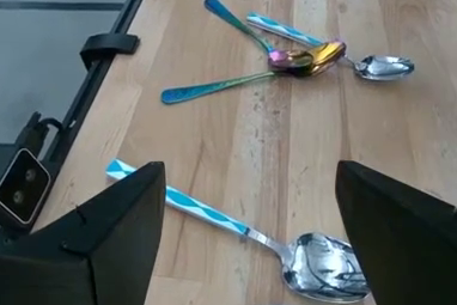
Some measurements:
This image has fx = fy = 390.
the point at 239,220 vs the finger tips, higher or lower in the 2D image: Lower.
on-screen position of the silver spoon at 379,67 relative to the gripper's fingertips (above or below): Above.
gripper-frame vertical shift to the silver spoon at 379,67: Down 0.029 m.
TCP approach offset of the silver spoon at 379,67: 0.238 m.
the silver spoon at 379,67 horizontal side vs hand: Right.
